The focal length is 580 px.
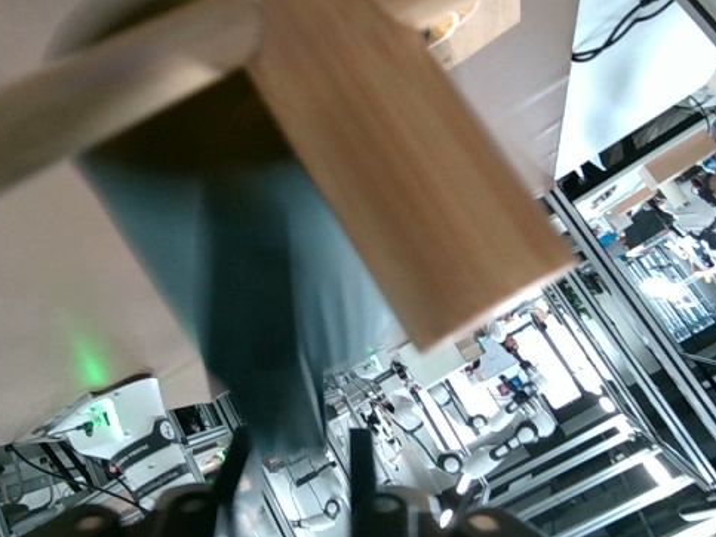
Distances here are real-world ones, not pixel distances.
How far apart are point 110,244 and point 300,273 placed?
56.8 centimetres

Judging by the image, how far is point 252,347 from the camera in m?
0.112

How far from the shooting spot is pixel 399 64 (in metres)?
0.071

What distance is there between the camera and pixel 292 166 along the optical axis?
91 millimetres

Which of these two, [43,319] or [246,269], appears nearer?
[246,269]

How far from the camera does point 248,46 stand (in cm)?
7.4

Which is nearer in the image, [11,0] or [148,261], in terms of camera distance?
[148,261]

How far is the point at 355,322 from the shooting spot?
0.371ft

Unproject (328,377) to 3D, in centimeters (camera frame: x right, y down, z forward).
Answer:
(-0.7, 2.5, 13.2)

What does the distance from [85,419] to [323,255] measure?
1.141 m

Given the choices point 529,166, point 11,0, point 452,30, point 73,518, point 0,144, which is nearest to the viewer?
point 0,144

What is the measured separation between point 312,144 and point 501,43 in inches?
26.72

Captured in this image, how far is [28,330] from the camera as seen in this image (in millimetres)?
685

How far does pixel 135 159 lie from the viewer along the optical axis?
0.092 m

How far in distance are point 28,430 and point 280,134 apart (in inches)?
47.11

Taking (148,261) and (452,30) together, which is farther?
(452,30)

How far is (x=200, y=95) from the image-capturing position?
8.4cm

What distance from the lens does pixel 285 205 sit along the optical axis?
9.5cm

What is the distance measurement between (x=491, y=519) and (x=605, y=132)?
4.822 feet

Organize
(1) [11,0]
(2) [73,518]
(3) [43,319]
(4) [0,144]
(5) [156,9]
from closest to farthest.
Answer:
(4) [0,144]
(5) [156,9]
(2) [73,518]
(1) [11,0]
(3) [43,319]

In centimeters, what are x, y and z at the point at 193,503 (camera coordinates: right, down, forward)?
(-3.4, 4.9, 11.8)

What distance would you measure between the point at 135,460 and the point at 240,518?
1.064 metres

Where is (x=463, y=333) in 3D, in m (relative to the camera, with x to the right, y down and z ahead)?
(0.012, 0.007, 0.067)
